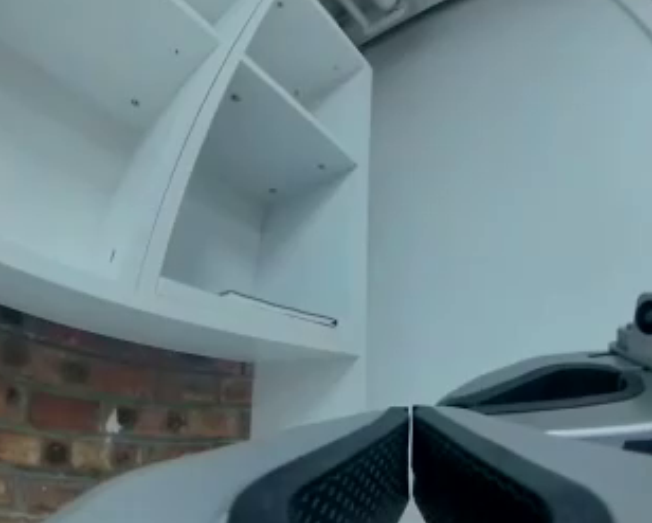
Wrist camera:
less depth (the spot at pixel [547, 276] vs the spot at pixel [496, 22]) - the spot at pixel [547, 276]
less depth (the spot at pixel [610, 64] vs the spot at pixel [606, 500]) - the spot at pixel [606, 500]
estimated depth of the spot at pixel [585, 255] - 520 millimetres
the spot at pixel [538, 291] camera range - 573 millimetres
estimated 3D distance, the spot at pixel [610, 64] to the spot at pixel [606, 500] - 1081 millimetres
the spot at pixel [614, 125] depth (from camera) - 532 millimetres
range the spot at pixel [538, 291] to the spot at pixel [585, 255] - 129 millimetres
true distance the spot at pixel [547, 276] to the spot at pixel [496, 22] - 1029 millimetres
